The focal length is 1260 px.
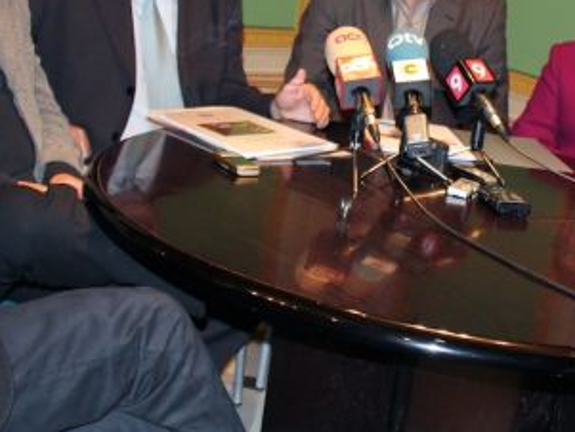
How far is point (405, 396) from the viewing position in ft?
7.55

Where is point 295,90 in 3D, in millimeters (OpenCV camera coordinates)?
(19, -298, 2993)

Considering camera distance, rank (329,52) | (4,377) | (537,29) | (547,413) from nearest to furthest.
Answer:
1. (4,377)
2. (547,413)
3. (329,52)
4. (537,29)

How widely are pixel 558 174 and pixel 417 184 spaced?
18.2 inches

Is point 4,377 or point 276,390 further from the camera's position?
point 276,390

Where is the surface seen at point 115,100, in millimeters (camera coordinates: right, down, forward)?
(-454, -306, 3346)

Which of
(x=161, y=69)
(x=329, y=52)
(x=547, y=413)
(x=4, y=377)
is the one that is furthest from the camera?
(x=161, y=69)

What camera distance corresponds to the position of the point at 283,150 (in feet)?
8.60

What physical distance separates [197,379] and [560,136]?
6.36 feet

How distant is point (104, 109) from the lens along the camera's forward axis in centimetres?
333

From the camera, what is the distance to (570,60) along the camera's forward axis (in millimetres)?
3594

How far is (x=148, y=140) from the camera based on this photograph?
2.72m

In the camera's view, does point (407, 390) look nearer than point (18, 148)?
Yes

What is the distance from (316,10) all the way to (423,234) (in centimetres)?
156

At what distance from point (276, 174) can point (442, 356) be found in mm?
868

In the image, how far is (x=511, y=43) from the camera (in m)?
4.84

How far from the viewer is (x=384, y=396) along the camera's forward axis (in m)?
2.43

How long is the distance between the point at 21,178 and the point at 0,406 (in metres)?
1.18

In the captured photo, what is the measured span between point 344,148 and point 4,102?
79cm

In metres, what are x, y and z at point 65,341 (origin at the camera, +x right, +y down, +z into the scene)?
(-0.33, 0.18, 1.88)

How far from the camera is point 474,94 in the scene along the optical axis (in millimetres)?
2591

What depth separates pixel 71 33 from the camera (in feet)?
10.9

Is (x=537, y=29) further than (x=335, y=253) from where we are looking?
Yes
